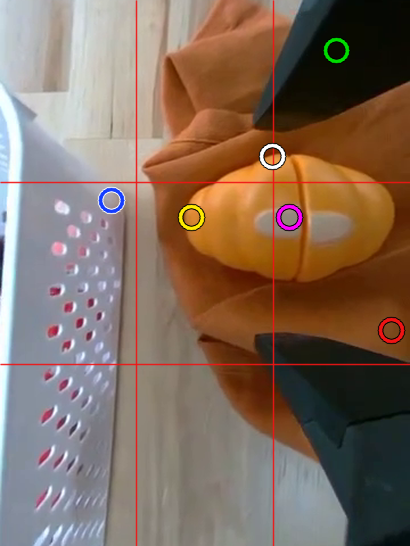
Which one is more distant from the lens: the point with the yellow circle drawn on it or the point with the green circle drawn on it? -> point with the yellow circle drawn on it
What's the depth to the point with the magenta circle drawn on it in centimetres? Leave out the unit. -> 11.3
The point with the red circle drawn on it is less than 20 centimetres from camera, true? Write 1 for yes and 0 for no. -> 1
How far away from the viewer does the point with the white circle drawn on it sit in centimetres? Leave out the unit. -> 12.5
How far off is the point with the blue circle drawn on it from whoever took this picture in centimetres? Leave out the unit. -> 14.3
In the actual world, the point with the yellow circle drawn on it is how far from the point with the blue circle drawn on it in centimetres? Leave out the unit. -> 3.5
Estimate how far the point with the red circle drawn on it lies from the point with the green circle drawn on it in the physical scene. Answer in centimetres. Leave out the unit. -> 9.6
